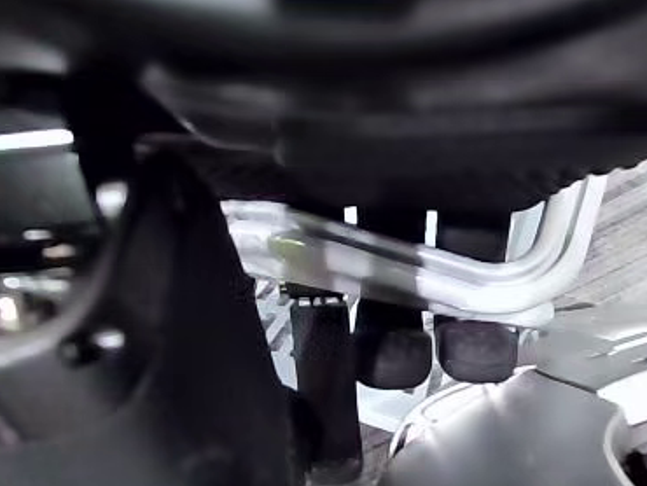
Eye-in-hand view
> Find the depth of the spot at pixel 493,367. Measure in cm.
10 centimetres
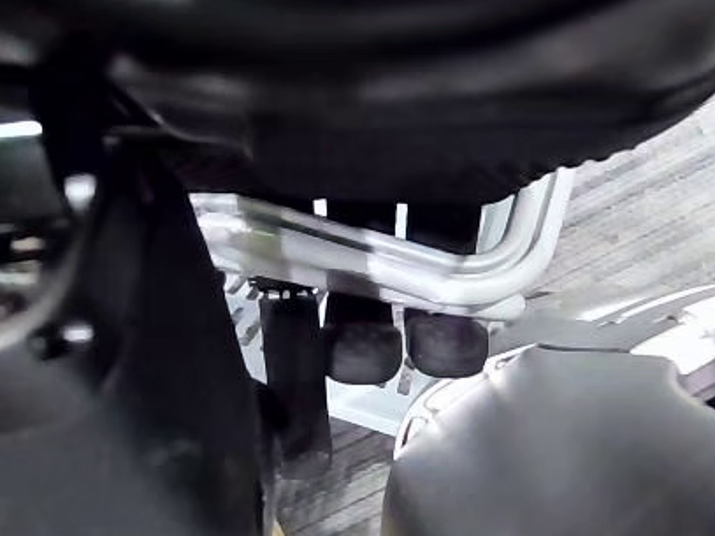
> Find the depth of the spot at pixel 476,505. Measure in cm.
11 centimetres
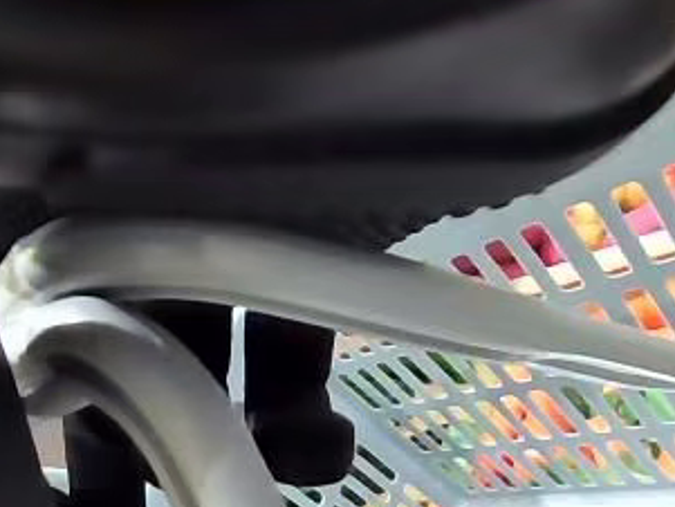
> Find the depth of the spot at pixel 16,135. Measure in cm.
5 centimetres
